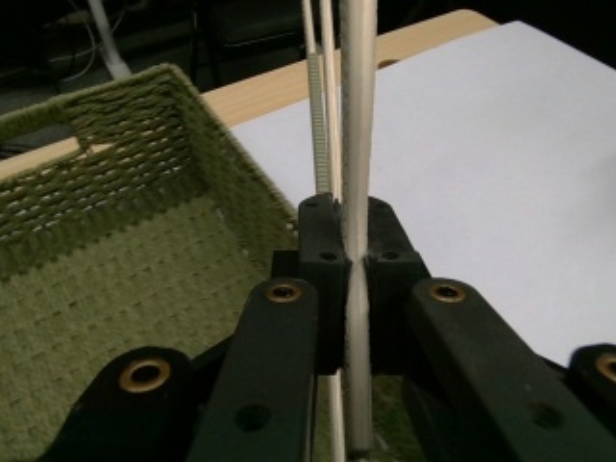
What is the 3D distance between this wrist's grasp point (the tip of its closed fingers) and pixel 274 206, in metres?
0.16

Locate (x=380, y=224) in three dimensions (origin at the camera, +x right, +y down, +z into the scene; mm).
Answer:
(17, -2, 100)

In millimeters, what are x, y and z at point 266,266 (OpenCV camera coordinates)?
(-33, 29, 339)

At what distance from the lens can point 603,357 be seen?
6.3 cm

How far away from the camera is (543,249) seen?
0.39 metres

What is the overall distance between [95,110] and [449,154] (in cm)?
35.2

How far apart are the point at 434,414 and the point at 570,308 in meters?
0.35

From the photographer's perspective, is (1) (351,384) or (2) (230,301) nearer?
(1) (351,384)

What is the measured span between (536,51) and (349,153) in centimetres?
67.7

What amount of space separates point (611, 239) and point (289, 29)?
3.183 feet

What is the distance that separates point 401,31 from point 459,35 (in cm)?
9.4

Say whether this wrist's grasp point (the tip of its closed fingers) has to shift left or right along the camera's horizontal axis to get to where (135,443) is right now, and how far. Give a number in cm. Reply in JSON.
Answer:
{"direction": "left", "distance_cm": 3.3}

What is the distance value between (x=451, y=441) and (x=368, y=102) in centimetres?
5.9

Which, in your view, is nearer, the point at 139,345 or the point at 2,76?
the point at 139,345

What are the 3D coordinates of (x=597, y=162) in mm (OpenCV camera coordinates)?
(331, -78, 467)

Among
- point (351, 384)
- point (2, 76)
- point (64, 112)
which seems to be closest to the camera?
point (351, 384)

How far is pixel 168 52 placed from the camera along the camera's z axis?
1.73m

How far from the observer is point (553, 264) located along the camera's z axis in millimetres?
379

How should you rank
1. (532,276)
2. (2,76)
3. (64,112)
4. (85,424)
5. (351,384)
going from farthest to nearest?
(2,76), (532,276), (64,112), (351,384), (85,424)

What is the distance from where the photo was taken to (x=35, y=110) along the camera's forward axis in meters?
0.30

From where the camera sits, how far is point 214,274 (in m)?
0.35

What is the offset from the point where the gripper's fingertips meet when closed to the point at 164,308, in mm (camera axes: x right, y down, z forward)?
(-126, 60, 223)

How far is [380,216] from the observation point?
0.11m

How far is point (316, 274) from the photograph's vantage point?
0.09m

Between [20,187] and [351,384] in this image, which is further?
[20,187]

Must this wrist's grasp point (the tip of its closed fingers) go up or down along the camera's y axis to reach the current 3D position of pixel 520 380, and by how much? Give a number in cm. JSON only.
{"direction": "down", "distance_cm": 1.8}

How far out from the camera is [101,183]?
1.234 feet
